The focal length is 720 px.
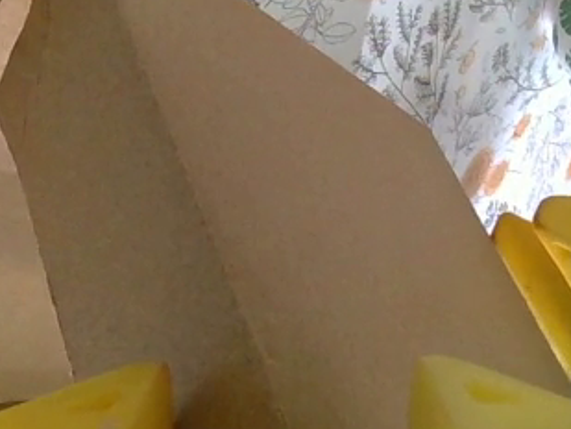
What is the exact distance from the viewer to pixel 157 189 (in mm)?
116

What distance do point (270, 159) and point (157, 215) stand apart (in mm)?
32

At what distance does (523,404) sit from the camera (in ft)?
0.260

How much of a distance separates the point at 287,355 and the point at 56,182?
6.2cm

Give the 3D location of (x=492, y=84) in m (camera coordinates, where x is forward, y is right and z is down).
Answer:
(0.411, 0.119, -0.075)

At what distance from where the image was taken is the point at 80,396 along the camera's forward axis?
0.274ft

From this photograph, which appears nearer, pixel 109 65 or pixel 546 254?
pixel 109 65

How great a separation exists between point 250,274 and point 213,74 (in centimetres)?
5.1

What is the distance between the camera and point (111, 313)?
0.119 meters

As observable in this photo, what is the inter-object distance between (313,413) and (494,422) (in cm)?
2.9

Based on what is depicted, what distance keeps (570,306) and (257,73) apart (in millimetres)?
169

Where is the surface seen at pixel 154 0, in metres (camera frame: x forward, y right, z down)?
(0.141, -0.027, -0.043)

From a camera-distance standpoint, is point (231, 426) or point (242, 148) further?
point (242, 148)

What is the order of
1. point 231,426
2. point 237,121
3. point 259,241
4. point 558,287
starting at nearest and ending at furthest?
point 231,426 < point 259,241 < point 237,121 < point 558,287

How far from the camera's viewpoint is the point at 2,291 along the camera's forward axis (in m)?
0.213

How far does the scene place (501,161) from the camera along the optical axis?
1.588ft

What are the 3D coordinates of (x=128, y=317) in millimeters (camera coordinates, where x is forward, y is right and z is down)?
(115, -25, 16)

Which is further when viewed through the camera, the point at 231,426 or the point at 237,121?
the point at 237,121

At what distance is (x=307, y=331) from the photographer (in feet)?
0.361

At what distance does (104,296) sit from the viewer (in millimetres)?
122

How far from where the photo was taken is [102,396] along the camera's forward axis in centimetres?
8.4

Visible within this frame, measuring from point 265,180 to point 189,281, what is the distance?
3.1cm

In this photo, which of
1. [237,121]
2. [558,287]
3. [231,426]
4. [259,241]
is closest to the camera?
[231,426]
